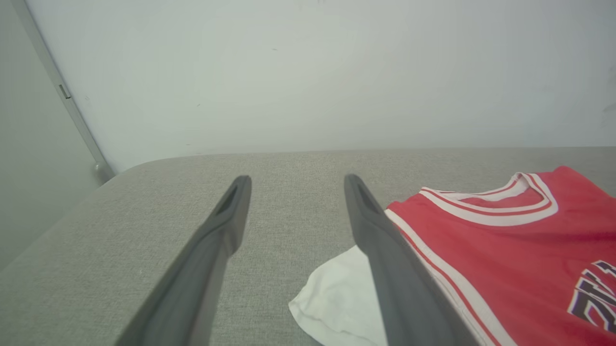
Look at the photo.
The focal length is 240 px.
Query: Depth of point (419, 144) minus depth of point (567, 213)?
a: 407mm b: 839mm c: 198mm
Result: a
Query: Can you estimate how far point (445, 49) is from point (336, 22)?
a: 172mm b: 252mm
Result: b
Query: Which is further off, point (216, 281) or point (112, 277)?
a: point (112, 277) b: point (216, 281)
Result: a
